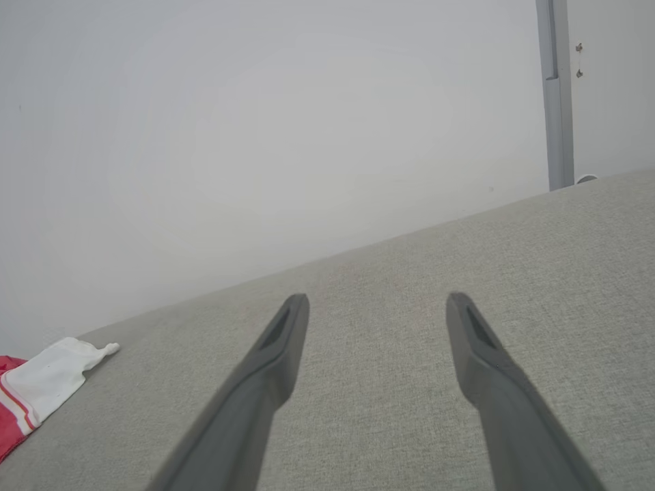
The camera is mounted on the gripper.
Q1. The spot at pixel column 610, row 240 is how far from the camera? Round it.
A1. 27 cm

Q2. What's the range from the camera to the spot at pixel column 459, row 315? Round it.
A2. 9 cm

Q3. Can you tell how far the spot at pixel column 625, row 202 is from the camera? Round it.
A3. 31 cm

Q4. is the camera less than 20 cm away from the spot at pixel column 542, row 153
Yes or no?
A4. No

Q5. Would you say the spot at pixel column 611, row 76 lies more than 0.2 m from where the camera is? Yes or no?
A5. Yes

